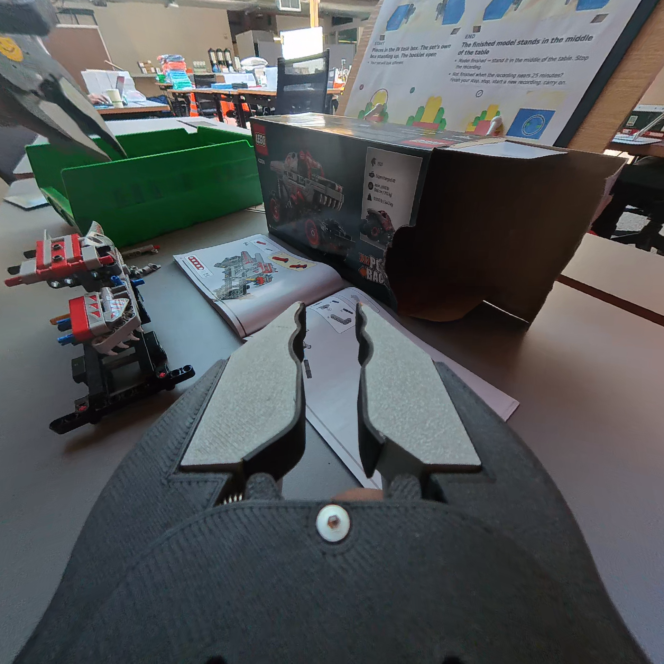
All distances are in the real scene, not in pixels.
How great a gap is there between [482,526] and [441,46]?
1.479ft

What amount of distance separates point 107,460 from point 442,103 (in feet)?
1.483

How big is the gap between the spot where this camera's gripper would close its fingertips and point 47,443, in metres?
0.210

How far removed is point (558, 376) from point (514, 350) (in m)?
0.036

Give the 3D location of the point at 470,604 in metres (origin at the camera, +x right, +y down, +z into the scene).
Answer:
(0.020, 0.040, 0.041)

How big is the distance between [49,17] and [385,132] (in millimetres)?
378

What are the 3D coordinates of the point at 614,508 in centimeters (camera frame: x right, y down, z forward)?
(15.7, 9.9, 15.5)

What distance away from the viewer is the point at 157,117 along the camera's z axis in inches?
100.00

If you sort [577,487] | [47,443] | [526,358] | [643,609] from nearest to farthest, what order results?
[643,609] < [577,487] < [47,443] < [526,358]

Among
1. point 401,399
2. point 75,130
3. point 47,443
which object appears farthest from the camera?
point 75,130

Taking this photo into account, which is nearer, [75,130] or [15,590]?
[15,590]

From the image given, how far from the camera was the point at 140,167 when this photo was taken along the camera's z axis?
1.172ft

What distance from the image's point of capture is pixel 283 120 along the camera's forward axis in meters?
0.307

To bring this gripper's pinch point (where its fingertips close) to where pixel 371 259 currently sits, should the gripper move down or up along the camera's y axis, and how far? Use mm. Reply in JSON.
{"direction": "up", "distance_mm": 58}

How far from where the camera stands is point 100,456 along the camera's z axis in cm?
17.8

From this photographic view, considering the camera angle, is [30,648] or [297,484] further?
[297,484]

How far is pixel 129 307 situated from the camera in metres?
0.191

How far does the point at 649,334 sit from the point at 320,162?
13.71 inches

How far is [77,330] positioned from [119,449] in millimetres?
80

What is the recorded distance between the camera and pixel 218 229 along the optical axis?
43.9 cm

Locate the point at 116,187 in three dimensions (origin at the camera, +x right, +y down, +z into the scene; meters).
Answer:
(-0.271, -0.181, 0.351)

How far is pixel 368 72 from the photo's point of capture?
0.377 meters

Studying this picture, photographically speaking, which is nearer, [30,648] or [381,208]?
[30,648]

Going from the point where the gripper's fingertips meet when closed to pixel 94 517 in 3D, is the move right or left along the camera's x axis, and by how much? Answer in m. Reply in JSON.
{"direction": "left", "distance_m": 0.045}

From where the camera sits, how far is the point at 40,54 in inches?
13.74

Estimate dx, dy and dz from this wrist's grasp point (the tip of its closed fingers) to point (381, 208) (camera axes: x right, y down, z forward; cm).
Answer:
(4.3, -9.1, 8.5)

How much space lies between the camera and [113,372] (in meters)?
0.229
